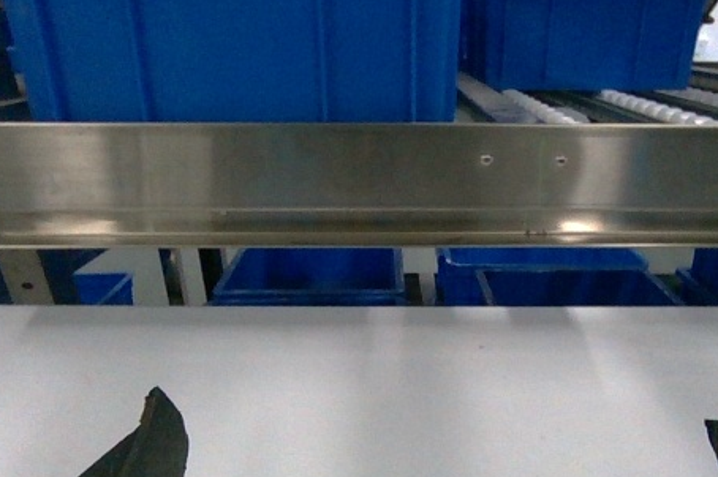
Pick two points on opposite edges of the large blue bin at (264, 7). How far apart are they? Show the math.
Physical size: about 32.4 cm
Edges: (7, 7), (457, 7)
Size in pixels = 457 - 7 = 450 px
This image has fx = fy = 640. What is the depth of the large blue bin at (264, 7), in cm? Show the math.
Distance from the camera = focal length * physical size / size in pixels = 640 * 32.4 / 450 = 46.1 cm
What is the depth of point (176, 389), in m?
0.493
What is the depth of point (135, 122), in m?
0.487
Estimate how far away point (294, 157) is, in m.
0.483
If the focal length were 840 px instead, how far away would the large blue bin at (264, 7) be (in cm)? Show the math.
Distance from the camera = focal length * physical size / size in pixels = 840 * 32.4 / 450 = 60.5 cm
